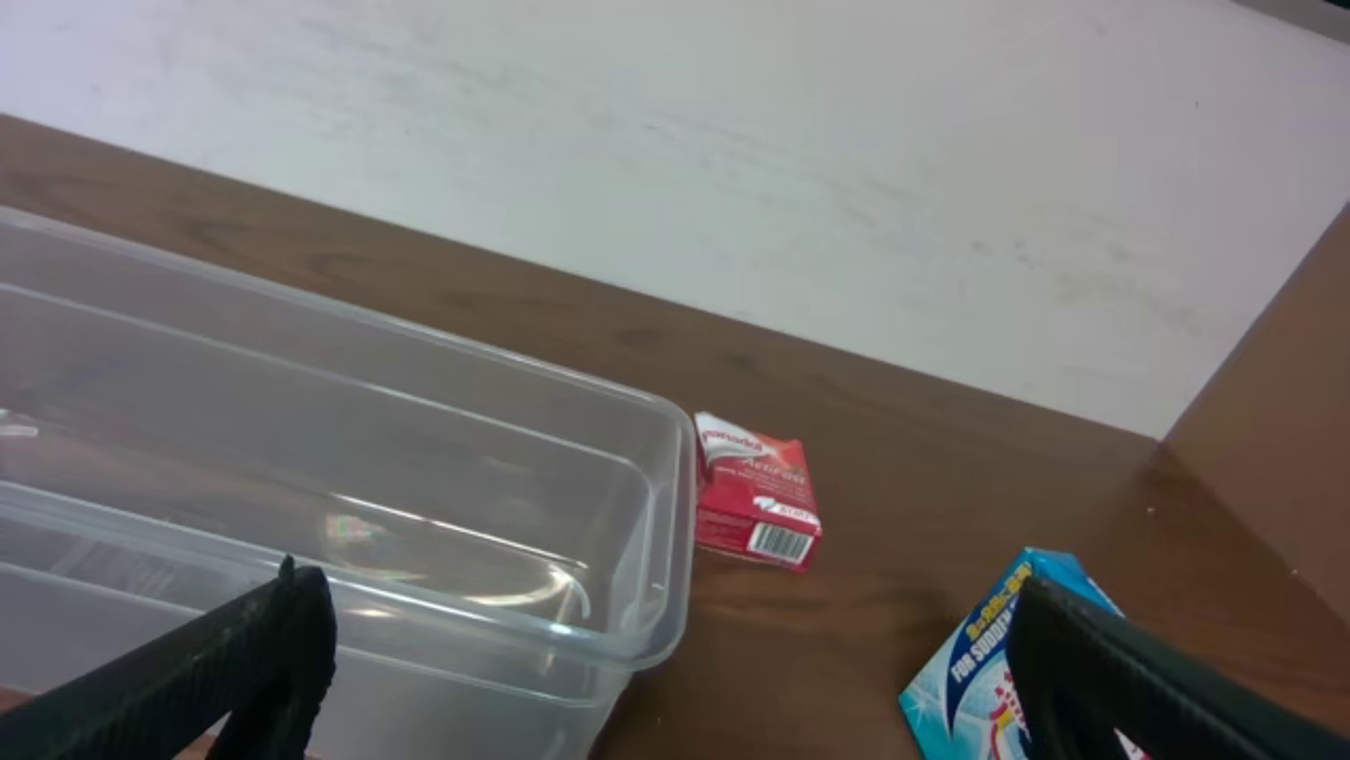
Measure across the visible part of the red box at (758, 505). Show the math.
True span ≈ 7.5 cm
Endpoints: (757, 432), (759, 561)
Span in pixels = √((759 - 757)² + (561 - 432)²) = 129 px
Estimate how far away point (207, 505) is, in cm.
29.5
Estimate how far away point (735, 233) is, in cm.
58.8
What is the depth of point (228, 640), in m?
0.074
